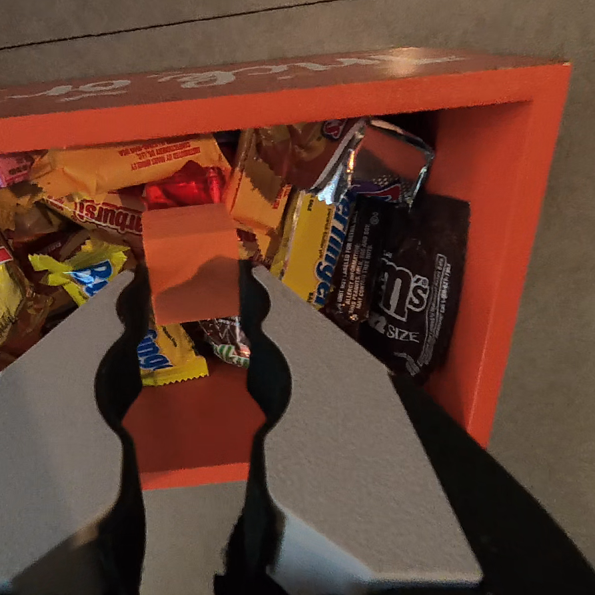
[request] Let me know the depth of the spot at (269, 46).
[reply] 22.0 cm
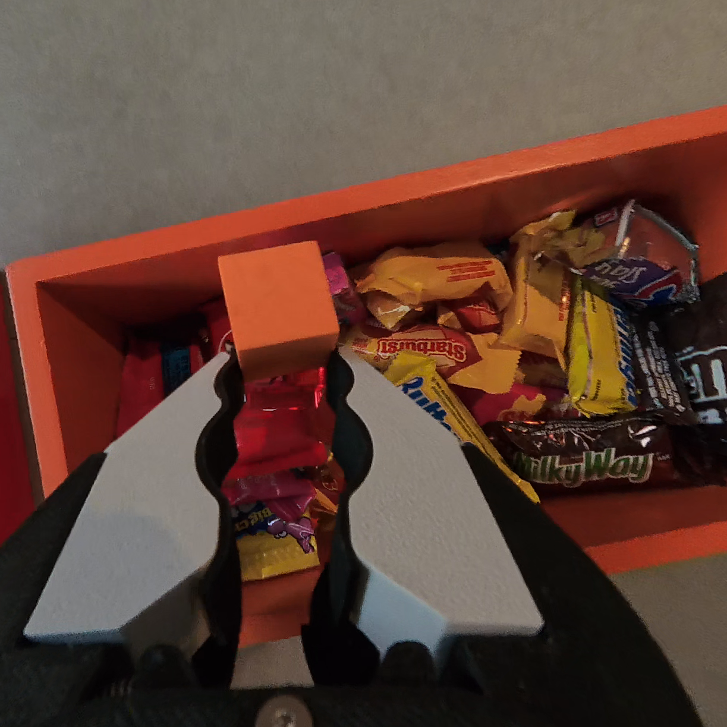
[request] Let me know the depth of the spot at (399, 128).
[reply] 26.2 cm
